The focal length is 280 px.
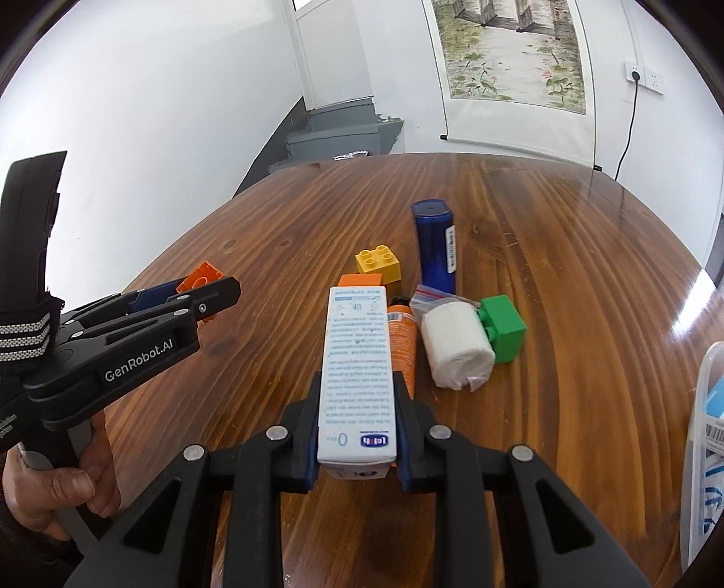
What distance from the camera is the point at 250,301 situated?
0.26 metres

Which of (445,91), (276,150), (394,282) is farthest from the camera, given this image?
(276,150)

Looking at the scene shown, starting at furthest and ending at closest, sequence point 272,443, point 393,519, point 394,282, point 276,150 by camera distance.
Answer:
point 276,150 > point 394,282 > point 393,519 > point 272,443

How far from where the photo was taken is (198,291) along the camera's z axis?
0.447 ft

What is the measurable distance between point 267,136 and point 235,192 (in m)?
0.47

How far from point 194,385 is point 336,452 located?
0.571 ft

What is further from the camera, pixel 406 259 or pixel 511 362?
pixel 406 259

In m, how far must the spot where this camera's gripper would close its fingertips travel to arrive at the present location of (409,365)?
0.04

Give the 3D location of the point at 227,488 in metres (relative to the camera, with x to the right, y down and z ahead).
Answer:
(-0.038, 0.053, 0.063)

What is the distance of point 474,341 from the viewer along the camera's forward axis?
0.14 metres

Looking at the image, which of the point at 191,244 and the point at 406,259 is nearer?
the point at 406,259

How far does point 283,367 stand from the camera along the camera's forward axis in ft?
0.63

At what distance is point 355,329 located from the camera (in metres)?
0.10

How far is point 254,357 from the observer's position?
0.670 ft

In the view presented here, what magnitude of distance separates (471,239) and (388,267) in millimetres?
110

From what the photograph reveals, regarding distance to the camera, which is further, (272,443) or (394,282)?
(394,282)

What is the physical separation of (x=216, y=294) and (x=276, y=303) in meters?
0.10

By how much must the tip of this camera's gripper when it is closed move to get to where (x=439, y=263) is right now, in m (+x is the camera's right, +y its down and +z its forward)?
(0.047, -0.063, 0.026)

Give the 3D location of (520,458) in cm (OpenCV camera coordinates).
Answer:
(4.7, 4.3, 6.1)

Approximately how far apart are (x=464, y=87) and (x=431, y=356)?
1.35 metres

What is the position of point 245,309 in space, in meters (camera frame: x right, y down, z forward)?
(-0.107, 0.000, 0.255)

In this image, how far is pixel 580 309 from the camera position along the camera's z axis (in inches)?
6.83

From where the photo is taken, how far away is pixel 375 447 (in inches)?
2.93

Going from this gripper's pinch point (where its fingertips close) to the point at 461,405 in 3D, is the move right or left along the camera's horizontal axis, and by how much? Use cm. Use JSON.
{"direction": "right", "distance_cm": 6.0}

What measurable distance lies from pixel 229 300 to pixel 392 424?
0.13 meters

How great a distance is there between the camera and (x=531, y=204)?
32.3 cm

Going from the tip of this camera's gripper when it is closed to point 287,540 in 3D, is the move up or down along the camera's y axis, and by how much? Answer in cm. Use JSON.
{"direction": "down", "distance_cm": 8.2}
